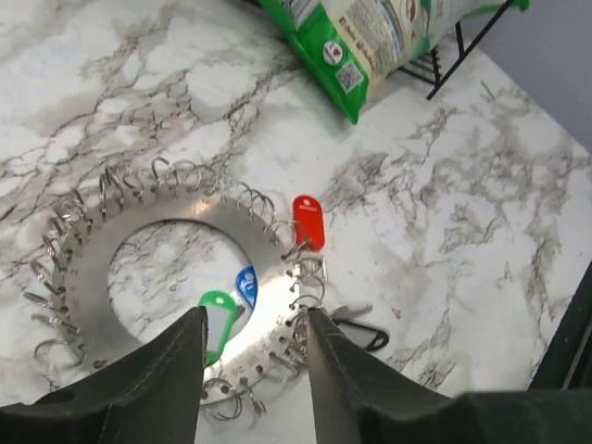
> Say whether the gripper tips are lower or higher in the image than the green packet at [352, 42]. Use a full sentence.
In the image, the gripper tips appear lower than the green packet at [352, 42].
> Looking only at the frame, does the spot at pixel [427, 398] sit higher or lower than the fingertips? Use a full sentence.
In the frame, the spot at pixel [427, 398] appears lower than the fingertips.
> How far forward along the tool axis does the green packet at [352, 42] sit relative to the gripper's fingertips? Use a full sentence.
The along-axis distance from the fingertips to the green packet at [352, 42] works out to 27.4 centimeters.
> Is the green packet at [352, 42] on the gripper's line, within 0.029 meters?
no
